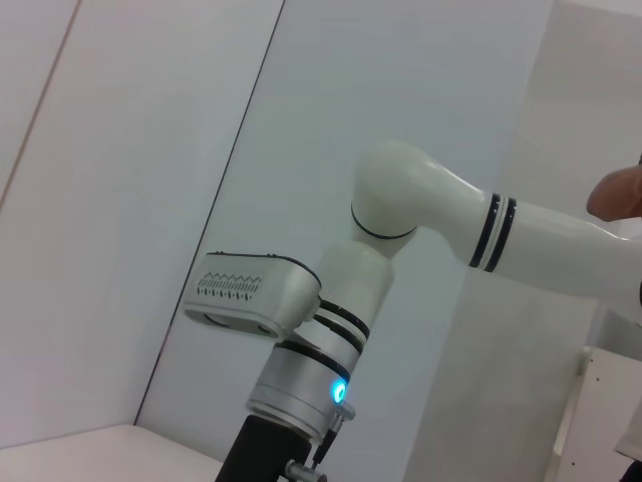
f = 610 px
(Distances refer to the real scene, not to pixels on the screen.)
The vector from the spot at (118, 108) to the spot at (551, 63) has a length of one thousand five hundred fifteen millimetres.
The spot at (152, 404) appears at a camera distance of nine hundred forty millimetres.
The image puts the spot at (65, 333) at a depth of seven hundred twenty-eight millimetres.
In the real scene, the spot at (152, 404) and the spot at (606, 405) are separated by one thousand three hundred three millimetres, point to point.
